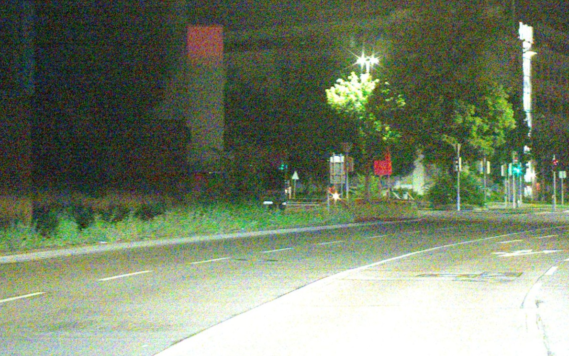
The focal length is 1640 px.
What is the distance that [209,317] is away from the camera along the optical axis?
19227mm

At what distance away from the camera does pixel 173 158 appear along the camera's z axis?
231ft

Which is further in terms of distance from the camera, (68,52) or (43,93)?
(68,52)

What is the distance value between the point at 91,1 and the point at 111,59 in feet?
6.99

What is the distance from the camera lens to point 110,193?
194 feet

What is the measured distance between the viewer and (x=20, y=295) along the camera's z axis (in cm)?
2231

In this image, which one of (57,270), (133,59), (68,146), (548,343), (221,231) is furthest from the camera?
(133,59)

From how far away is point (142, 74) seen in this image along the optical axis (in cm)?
5889

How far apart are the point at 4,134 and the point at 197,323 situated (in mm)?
31346

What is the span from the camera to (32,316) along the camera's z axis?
18819 mm

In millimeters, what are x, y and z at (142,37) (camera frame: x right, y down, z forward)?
(-4964, -4879, 57481)

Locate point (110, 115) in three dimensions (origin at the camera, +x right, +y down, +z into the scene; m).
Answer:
(-6.27, -2.23, 59.28)

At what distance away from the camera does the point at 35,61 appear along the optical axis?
49772 mm

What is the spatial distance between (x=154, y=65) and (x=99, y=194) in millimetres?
11509

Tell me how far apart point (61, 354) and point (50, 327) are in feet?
9.59

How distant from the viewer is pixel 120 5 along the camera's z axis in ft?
191

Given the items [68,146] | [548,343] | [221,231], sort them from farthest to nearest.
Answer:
[68,146] > [221,231] > [548,343]

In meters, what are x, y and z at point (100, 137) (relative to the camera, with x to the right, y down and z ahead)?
(-6.52, -1.42, 58.12)

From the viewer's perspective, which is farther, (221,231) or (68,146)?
(68,146)

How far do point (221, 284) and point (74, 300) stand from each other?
4.33 meters

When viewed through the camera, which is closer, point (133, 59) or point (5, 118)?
point (5, 118)

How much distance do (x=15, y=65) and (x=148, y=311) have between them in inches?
1198

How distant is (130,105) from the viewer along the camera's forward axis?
2548 inches
